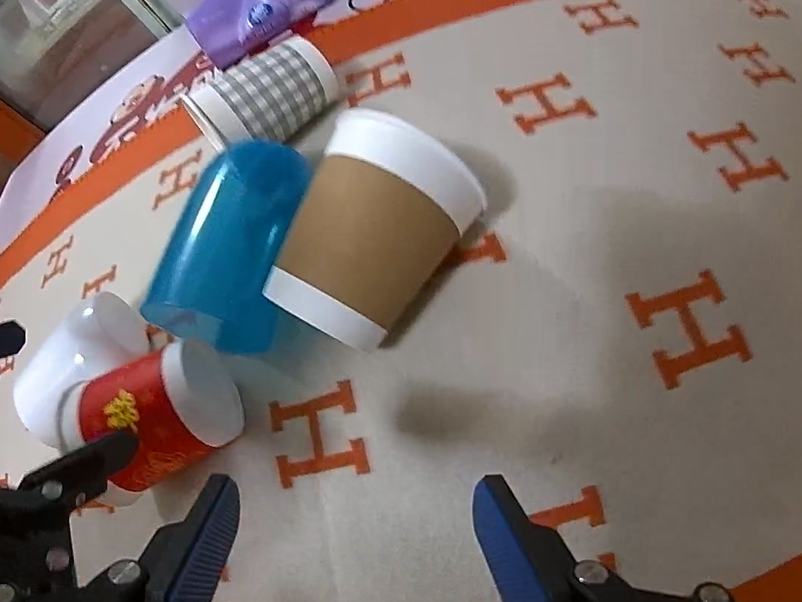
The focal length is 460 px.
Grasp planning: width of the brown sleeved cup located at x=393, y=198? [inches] 2.4 inches.
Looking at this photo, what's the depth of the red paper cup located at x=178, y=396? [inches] 7.2 inches.
